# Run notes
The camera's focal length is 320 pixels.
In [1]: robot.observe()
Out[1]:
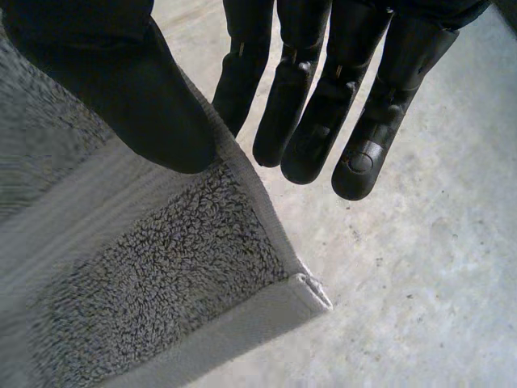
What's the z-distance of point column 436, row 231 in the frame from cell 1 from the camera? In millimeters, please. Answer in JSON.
{"result_mm": 702}
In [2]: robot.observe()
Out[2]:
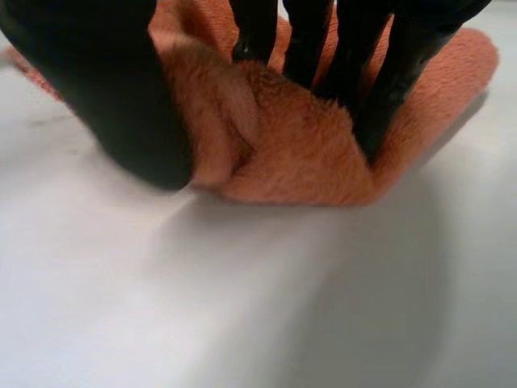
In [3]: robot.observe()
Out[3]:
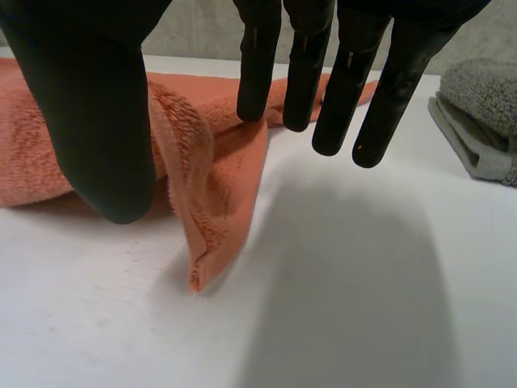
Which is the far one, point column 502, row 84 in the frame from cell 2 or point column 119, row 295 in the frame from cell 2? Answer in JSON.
{"result": "point column 502, row 84 in the frame from cell 2"}
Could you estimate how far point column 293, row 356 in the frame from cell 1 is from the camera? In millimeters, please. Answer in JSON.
{"result_mm": 540}
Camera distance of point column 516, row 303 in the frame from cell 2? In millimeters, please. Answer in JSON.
{"result_mm": 111}
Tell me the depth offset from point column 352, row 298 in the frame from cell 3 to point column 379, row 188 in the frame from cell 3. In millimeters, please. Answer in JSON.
{"result_mm": 75}
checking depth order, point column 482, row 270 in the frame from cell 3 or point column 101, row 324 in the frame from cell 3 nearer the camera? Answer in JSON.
{"result": "point column 101, row 324 in the frame from cell 3"}
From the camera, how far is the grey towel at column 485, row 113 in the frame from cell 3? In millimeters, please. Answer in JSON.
{"result_mm": 222}
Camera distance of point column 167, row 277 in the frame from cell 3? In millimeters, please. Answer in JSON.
{"result_mm": 139}
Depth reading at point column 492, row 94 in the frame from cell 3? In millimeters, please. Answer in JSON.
{"result_mm": 216}
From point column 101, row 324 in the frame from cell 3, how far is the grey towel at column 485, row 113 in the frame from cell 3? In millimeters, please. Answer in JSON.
{"result_mm": 264}
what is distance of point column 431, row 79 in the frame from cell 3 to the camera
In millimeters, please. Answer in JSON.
{"result_mm": 516}
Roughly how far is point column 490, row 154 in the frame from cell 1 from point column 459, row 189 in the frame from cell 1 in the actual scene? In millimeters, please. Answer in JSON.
{"result_mm": 158}
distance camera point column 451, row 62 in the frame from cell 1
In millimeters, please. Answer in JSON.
{"result_mm": 832}
